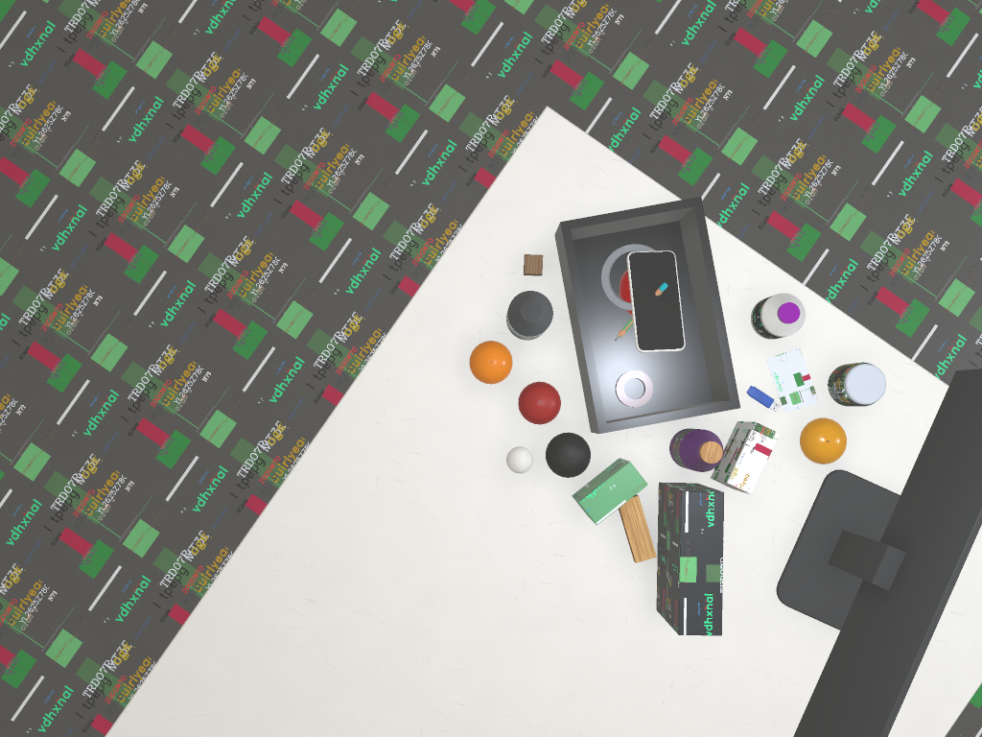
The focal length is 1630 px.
Q1. Based on this photo, what's the distance between the card @ (792, 380) and the spot at (910, 478)? Give it in m. Number only.
A1. 0.24

Q2. Based on this photo, what's the distance between the bottle @ (529, 315) and the plug @ (762, 398)? Give it in m. Number only.
A2. 0.42

Q3. Based on this photo, what's the distance between the spot at (878, 721) and the spot at (224, 508)? Give it in m. Number only.
A3. 1.54

Q4. Based on this photo, what's the distance between the spot at (68, 61) and the block @ (533, 265)? Give it in m. Number only.
A4. 1.24

Q5. Based on this photo, what's the distance between the spot at (563, 471) and the spot at (700, 356)? Give it in m. Number only.
A5. 0.27

Q6. Does the spot at (878, 721) or the block @ (533, 265) sit farther from the camera?
A6. block @ (533, 265)

